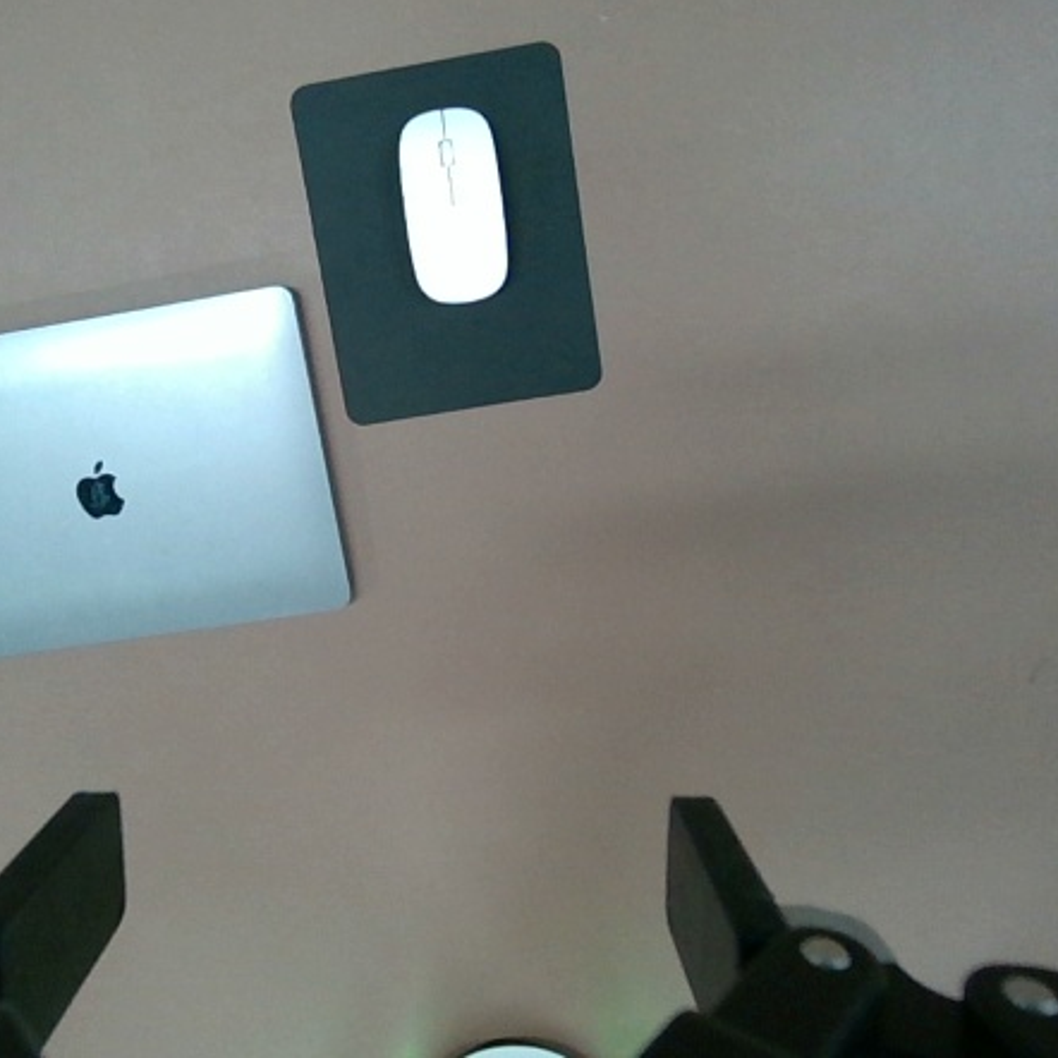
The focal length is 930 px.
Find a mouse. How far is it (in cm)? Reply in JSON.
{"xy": [448, 159], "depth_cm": 54.5}
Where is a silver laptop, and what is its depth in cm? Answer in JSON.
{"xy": [113, 477], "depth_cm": 60.5}
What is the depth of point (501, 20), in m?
0.546
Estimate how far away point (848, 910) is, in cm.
66.6
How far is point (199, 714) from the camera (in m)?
0.648
